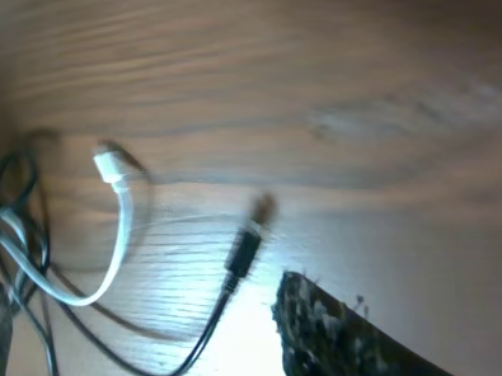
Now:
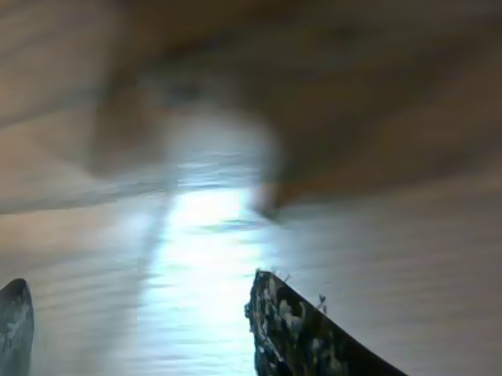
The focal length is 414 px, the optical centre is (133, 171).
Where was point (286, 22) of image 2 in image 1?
[403, 101]
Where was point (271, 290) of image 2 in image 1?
on the gripper
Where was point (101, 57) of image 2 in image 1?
[288, 99]
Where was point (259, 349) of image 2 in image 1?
on the gripper
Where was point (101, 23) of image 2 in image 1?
[294, 81]
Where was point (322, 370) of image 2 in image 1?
on the gripper
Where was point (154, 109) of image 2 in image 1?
[312, 134]
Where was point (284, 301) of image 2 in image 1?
on the gripper
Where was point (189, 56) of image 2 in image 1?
[342, 108]
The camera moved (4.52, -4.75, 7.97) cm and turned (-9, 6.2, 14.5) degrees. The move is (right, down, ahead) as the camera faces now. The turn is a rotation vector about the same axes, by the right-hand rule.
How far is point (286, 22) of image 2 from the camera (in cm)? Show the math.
Same point in image 1: (403, 101)
Lens distortion: small
With the camera's turn undone = (403, 101) rotated by (9, -6.2, -14.5) degrees = (322, -22)
Parallax in y = -22 - 22 = -44 px
Pixels from centre = -22 - 171 = -193 px
Depth = (focal length * move down - pixels from centre * move ahead) / parallax = (414 * (-4.75) - (-193) * 7.97) / (-44) = (-1966.5 - (-1538.21)) / (-44) = -428.29 / (-44) = 9.7 cm
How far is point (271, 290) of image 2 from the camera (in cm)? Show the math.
Same point in image 1: it moves with the camera, so can't triangulate
Depth ≈ 8.4 cm
